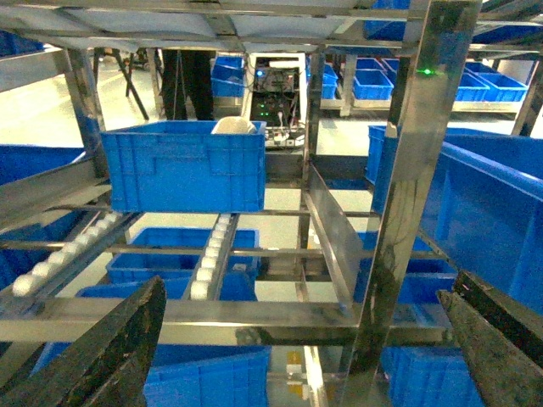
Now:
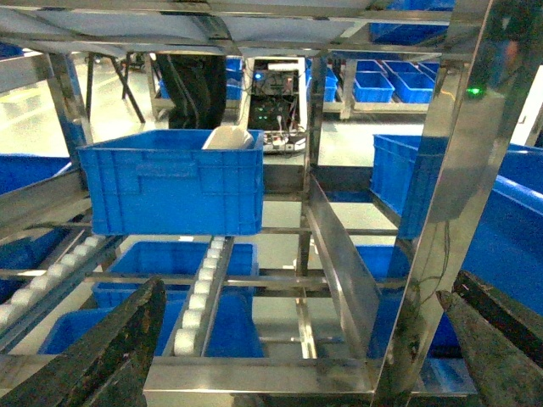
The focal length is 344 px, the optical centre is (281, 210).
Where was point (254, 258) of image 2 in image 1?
[257, 242]
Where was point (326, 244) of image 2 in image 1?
[322, 223]
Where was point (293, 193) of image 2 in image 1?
[293, 181]
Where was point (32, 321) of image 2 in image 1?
[66, 279]
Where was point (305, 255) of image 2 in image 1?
[304, 243]
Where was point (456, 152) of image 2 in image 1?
[412, 119]
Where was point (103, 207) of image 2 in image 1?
[122, 186]
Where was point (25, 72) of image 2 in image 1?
[45, 67]
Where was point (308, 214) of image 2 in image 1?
[307, 200]
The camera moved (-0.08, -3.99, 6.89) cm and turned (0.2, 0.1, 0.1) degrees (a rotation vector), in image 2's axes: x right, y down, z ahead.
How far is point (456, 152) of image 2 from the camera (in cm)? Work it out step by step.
Same point in image 1: (412, 119)
Lens distortion: small
With the camera's turn undone = (412, 119) rotated by (-0.2, -0.1, -0.1) degrees = (411, 120)
Shift in x = 411 - 456 = -45 px
Pixels from centre = 411 - 281 = 130 px
Depth = (focal length * move right - pixels from centre * move ahead) / shift = (344 * (-0.08) - 130 * 6.89) / (-45) = (-27.52 - 895.7) / (-45) = -923.22 / (-45) = 20.5 cm
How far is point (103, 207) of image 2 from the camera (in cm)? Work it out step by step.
Same point in image 1: (122, 186)
Lens distortion: small
With the camera's turn undone = (122, 186) rotated by (-0.2, -0.1, -0.1) degrees = (121, 187)
Shift in y = 187 - 207 = -20 px
Pixels from centre = 187 - 210 = -23 px
Depth = (focal length * move down - pixels from centre * move ahead) / shift = (344 * (-3.99) - (-23) * 6.89) / (-20) = (-1372.56 - (-158.47)) / (-20) = -1214.09 / (-20) = 60.7 cm
